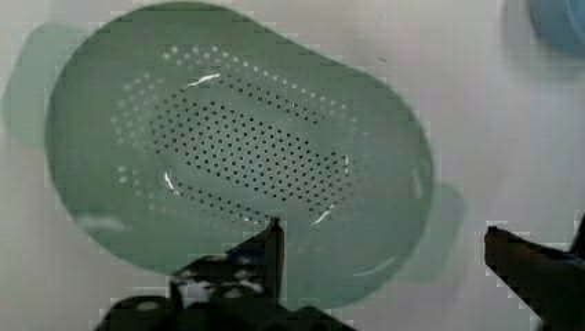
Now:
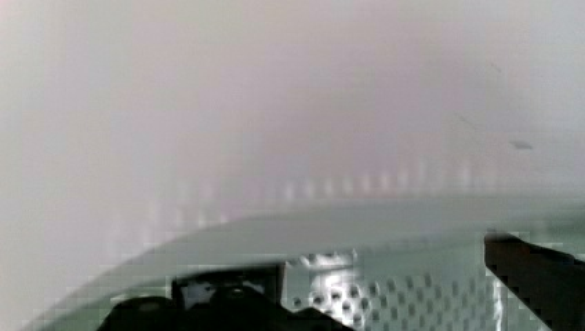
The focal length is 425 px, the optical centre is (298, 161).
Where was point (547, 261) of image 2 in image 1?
on the gripper
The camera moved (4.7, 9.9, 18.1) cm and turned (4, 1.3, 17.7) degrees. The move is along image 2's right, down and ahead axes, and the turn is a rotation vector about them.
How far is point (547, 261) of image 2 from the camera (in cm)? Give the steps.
Match in image 1: it moves with the camera, so can't triangulate
Estimated depth ≈ 13.0 cm
